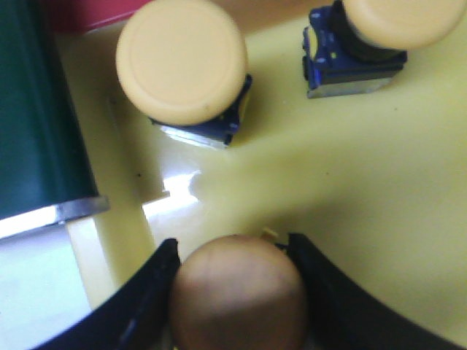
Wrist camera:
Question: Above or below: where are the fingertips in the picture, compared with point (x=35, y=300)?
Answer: above

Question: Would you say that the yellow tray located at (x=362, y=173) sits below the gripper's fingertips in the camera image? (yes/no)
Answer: no

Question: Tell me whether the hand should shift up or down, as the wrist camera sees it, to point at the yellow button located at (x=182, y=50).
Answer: up

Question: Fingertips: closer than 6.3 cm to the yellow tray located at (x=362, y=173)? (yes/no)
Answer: no

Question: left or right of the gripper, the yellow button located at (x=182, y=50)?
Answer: left

